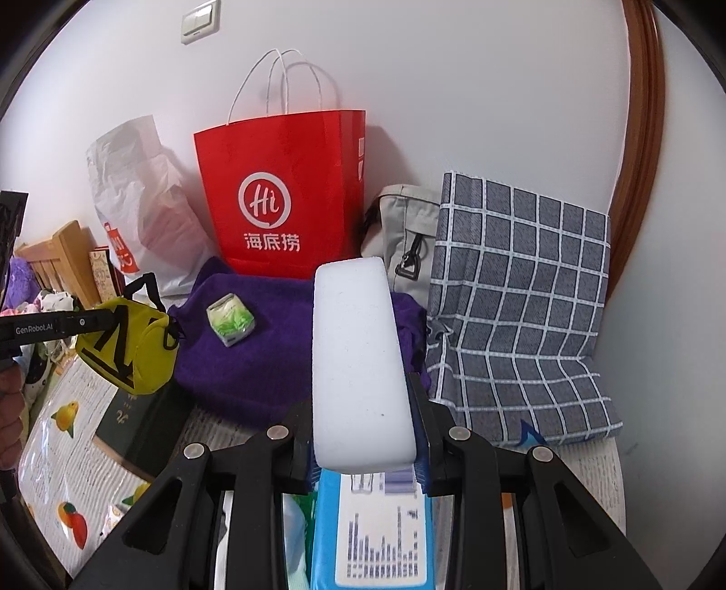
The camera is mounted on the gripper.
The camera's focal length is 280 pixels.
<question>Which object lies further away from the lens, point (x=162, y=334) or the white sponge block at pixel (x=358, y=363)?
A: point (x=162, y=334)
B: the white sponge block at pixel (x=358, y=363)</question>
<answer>A</answer>
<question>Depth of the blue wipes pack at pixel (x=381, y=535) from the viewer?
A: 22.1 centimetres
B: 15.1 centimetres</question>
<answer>B</answer>
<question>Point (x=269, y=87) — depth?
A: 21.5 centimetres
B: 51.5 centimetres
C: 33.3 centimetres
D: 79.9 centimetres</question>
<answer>C</answer>
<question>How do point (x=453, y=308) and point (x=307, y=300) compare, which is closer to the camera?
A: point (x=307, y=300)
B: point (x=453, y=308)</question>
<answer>B</answer>
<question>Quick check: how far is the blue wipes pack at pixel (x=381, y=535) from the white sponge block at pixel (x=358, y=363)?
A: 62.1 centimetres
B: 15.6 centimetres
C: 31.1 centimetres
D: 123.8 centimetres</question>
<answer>B</answer>
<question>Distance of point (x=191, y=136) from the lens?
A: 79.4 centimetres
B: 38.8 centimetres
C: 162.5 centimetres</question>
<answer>B</answer>
